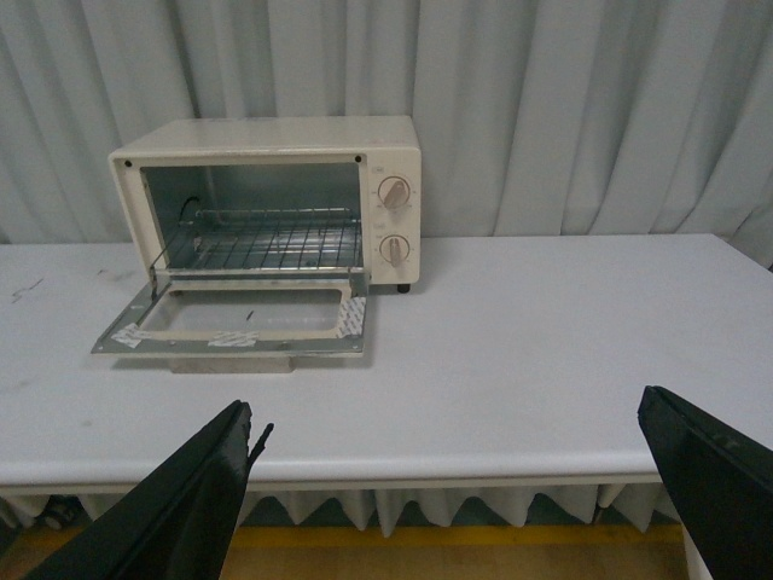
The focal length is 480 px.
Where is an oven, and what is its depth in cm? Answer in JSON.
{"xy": [267, 222], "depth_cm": 74.8}
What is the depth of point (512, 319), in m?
0.611
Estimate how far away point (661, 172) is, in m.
0.724
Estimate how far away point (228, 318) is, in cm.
58.2
